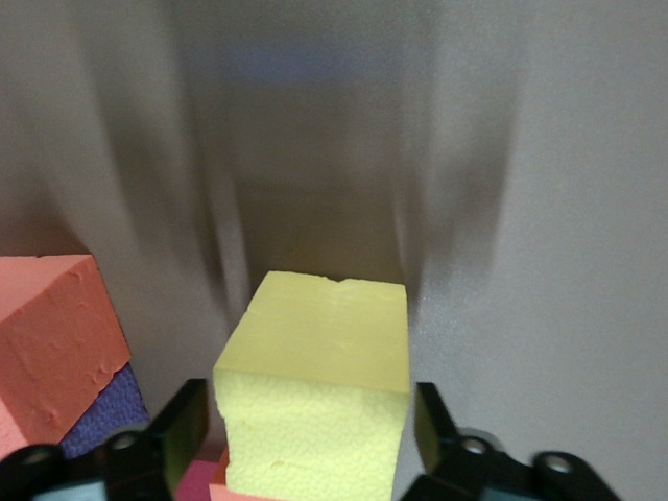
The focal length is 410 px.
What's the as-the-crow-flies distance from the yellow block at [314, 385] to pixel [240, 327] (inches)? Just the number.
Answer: 1.4
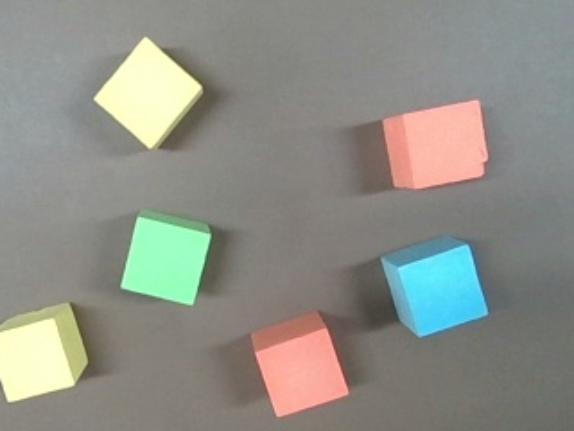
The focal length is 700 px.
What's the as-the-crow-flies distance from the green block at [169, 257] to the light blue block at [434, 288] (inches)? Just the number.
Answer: 8.5
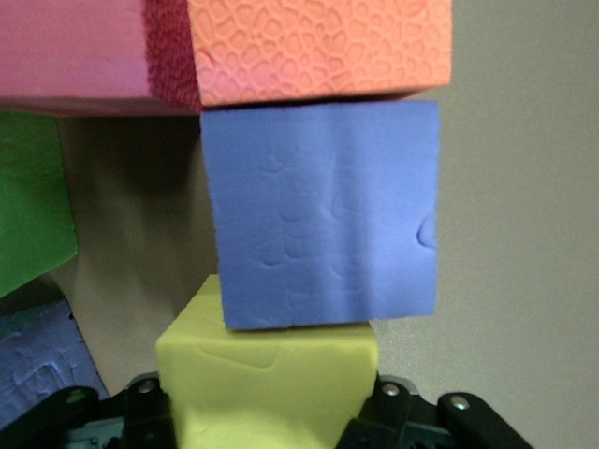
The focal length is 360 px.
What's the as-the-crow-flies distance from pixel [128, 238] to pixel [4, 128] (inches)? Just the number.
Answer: 2.2
